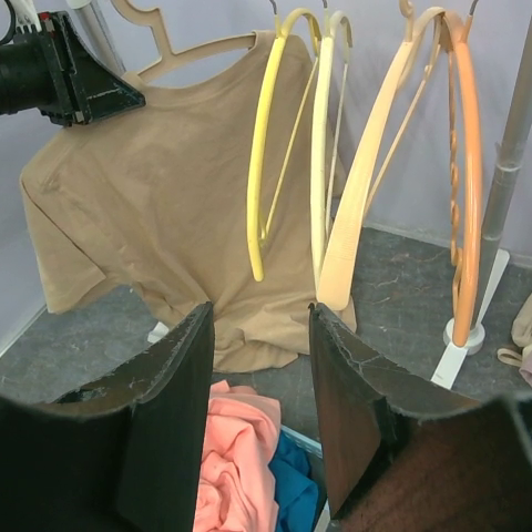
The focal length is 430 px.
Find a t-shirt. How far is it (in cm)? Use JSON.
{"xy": [155, 188], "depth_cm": 55.9}
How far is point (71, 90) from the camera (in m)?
0.414
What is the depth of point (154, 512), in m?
0.075
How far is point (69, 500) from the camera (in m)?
0.045
